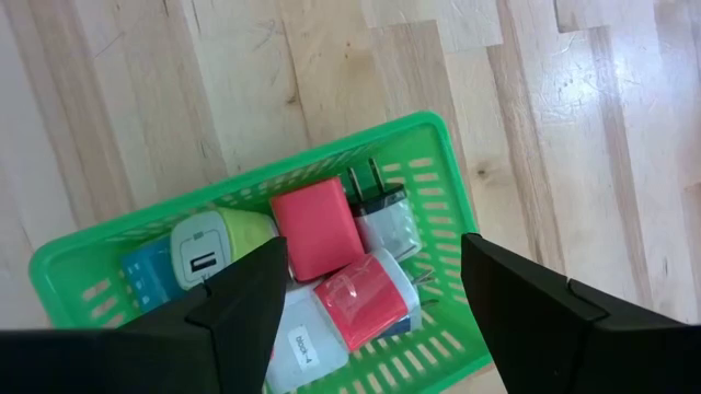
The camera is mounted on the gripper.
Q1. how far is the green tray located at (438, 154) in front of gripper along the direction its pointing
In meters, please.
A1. 0.053 m

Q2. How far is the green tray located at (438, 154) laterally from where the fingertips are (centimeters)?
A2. right: 2.8 cm

